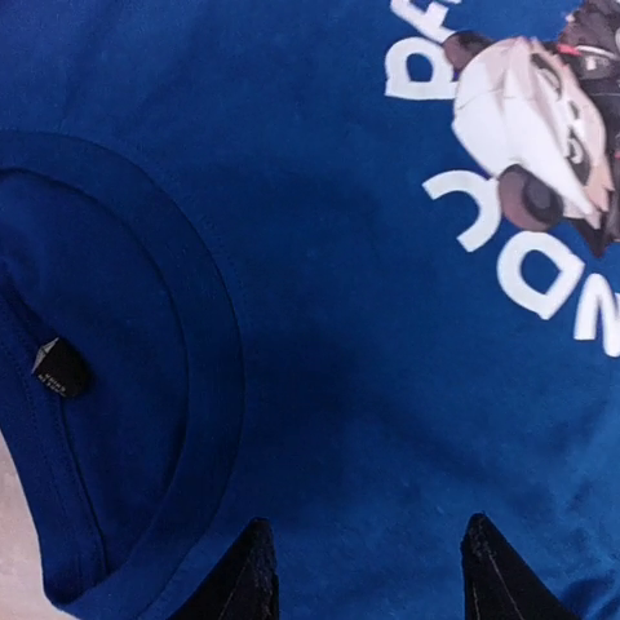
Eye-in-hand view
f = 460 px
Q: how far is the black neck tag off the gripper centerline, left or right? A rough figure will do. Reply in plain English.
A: Centering the tool tip on the black neck tag calls for a sideways translation of 9 centimeters to the left.
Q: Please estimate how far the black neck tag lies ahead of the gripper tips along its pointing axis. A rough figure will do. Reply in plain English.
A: Looking down the gripper's axis, the fingertips are behind the black neck tag by 3 centimeters.
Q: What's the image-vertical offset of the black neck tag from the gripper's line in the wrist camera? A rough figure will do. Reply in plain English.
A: Viewed through the wrist-mounted camera, the black neck tag is displaced vertically from the gripper's boresight by 2 centimeters up.
